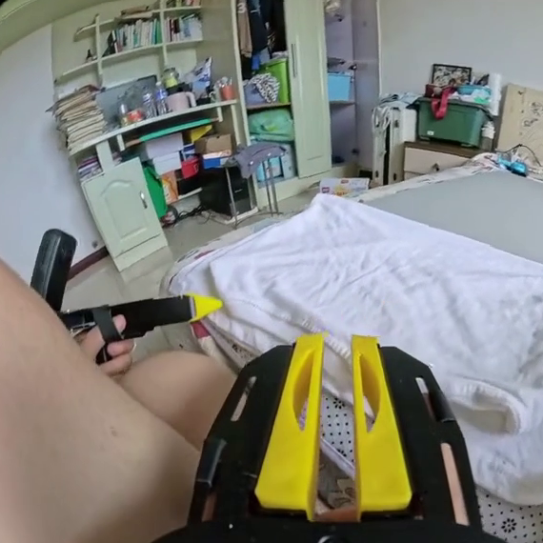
**Question:** Which is at a greater distance from the camera, the spot at x=142, y=180 or the spot at x=358, y=146?
**Answer:** It would be the spot at x=358, y=146.

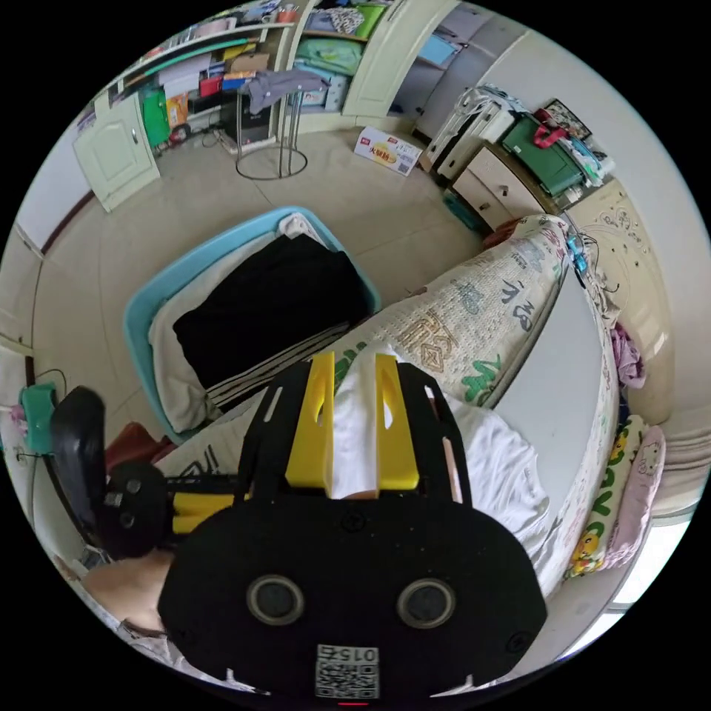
**Question:** Which is at a greater distance from the camera, the spot at x=357, y=452 or the spot at x=175, y=290?
**Answer:** It would be the spot at x=175, y=290.

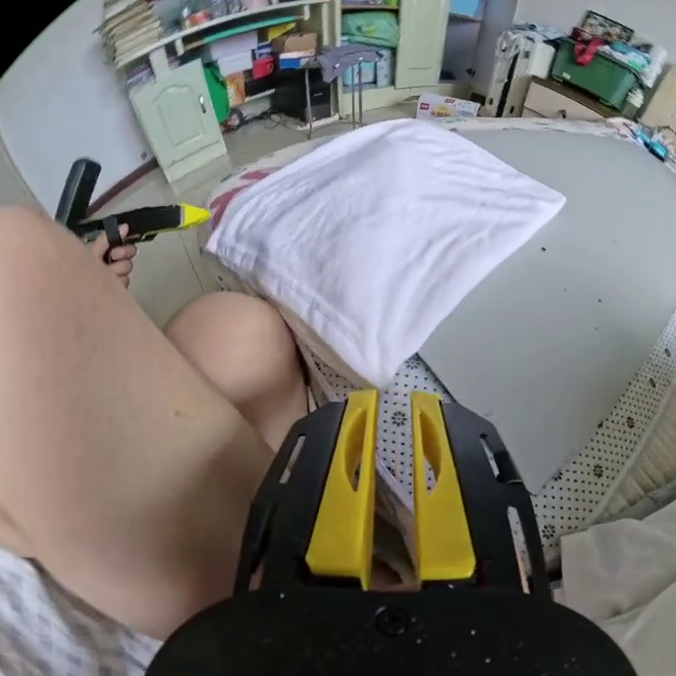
**Question:** Which is at a greater distance from the camera, the spot at x=593, y=426 or the spot at x=598, y=211?
**Answer:** It would be the spot at x=598, y=211.

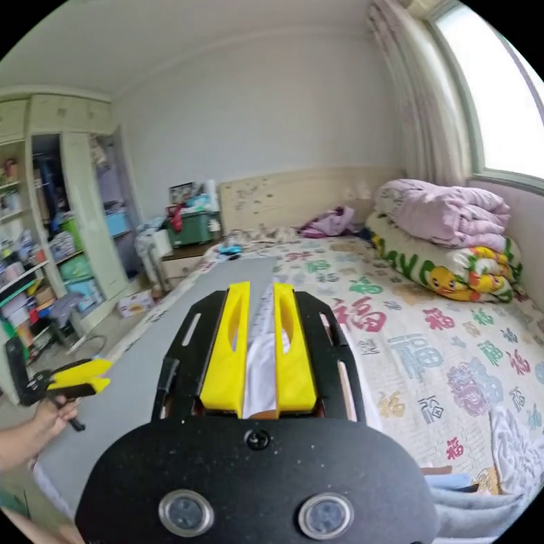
**Question:** Which is at a greater distance from the camera, the spot at x=265, y=157 or the spot at x=431, y=308?
**Answer:** It would be the spot at x=265, y=157.

